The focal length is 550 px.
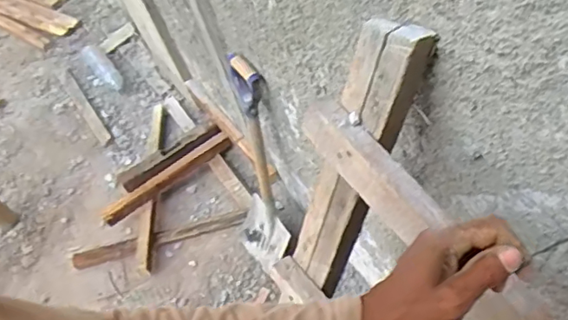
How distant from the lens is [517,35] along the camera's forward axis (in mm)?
501

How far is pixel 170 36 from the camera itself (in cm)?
179.1

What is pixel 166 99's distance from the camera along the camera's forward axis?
217.3cm

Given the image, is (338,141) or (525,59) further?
(338,141)

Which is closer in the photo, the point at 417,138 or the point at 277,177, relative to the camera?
the point at 417,138

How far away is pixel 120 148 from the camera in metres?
2.113

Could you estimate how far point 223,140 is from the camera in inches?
78.36

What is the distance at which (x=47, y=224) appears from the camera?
2054 millimetres

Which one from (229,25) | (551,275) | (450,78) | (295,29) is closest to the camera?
(450,78)

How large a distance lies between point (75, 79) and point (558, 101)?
82.56 inches

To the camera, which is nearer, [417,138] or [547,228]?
[547,228]

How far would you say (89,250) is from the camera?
1997 mm

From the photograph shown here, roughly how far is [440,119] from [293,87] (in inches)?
19.16

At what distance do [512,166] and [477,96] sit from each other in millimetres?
98

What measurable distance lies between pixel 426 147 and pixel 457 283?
1.483ft

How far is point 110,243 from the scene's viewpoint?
1.985 metres

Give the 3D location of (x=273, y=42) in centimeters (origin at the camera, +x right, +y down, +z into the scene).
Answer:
(-1.6, -23.0, 108.4)

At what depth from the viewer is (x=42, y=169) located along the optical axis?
2071mm

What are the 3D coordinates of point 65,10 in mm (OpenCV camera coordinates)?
(-914, -637, 2493)

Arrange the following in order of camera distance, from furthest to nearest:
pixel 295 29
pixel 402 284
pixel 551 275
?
pixel 295 29 > pixel 551 275 > pixel 402 284

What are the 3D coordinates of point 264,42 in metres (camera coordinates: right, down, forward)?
(-0.034, -0.239, 1.129)

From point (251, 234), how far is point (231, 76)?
70.8 centimetres

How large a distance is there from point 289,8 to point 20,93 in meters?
1.718
